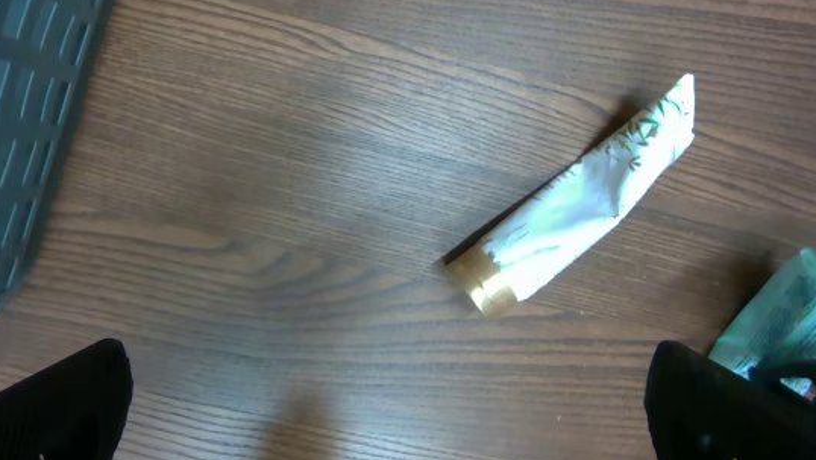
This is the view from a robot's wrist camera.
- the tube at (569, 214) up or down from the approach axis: down
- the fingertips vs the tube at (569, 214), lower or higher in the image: lower
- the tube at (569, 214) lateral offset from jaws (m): 0.13 right
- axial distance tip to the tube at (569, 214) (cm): 23
